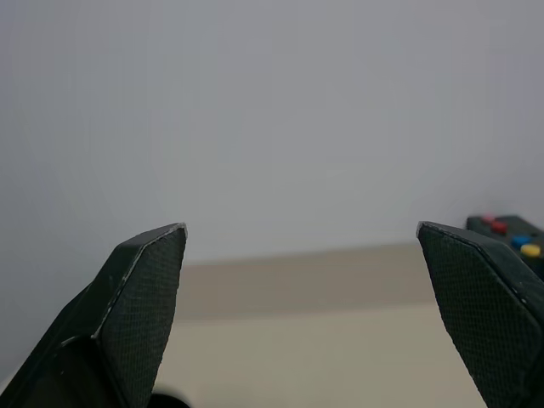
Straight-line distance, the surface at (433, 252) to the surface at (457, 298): 1.6 cm.
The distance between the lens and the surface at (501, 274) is 6.6 cm.
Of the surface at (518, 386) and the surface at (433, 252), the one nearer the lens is the surface at (518, 386).
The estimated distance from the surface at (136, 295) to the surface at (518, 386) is 7.5 cm.
